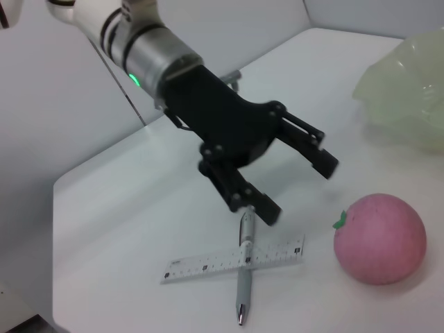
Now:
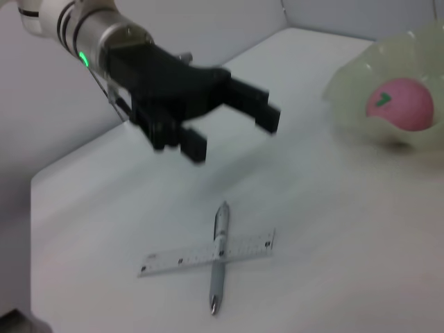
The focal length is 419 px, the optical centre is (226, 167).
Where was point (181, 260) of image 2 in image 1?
[205, 267]
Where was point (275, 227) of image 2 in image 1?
[304, 233]
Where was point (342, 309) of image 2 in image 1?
[381, 320]
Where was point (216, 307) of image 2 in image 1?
[243, 317]
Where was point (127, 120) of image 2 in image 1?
[149, 124]
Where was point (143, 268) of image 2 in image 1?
[167, 274]
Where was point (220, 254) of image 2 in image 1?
[247, 260]
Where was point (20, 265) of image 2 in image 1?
[42, 270]
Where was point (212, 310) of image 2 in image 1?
[239, 320]
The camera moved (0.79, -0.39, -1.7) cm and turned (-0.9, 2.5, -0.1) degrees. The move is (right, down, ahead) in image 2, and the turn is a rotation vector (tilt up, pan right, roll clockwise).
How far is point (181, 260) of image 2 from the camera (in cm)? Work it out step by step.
Match in image 1: (205, 267)
Lens distortion: small
Corrected for the turn = (205, 267) rotated by (0.9, -2.5, 0.1) degrees = (187, 260)
Disparity in x = 187 - 181 = 6 px, too small to triangulate
Depth by eye ≈ 43.7 cm
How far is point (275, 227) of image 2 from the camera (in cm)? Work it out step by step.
Match in image 1: (304, 233)
Lens distortion: small
Corrected for the turn = (304, 233) rotated by (0.9, -2.5, 0.1) degrees = (285, 226)
Disparity in x = 285 - 275 = 10 px
Pixels from centre = 285 - 226 = 59 px
Depth = (focal length · move right - pixels from centre · move ahead) / disparity = (419 · 0.79 - 59 · (-1.7)) / 10 = (331.01 - (-100.3)) / 10 = 431.31 / 10 = 43.1 cm
